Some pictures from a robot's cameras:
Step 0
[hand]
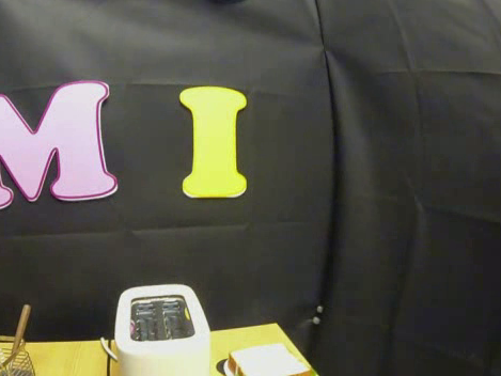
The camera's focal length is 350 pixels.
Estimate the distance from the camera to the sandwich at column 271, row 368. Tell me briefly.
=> Roughly 0.455 meters.
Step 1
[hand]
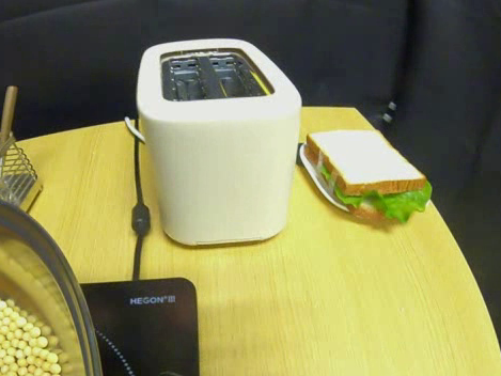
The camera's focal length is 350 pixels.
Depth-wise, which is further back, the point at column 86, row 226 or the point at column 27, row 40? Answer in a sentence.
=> That's the point at column 27, row 40.
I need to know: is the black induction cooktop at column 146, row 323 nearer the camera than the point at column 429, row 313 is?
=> yes
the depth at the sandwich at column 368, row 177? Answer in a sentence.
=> The camera is 0.345 meters from the sandwich at column 368, row 177.
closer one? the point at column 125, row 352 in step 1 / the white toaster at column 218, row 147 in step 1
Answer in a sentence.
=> It looks like the point at column 125, row 352 in step 1 is nearer.
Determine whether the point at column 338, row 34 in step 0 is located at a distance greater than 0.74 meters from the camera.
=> yes
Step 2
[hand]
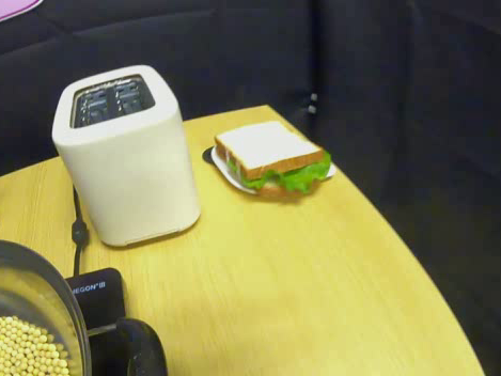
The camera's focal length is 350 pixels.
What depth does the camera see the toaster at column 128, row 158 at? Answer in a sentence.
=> The depth is 0.292 meters.
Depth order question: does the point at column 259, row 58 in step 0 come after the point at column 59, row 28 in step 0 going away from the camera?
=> yes
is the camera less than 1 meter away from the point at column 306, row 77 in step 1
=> yes
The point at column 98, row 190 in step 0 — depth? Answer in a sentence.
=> The camera is 0.734 meters from the point at column 98, row 190 in step 0.
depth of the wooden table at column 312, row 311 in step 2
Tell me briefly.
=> About 0.286 meters.
